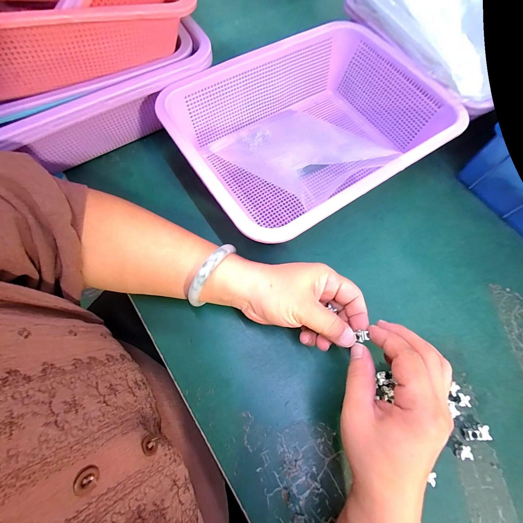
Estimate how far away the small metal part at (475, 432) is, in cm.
24.6
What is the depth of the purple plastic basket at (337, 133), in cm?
32.7
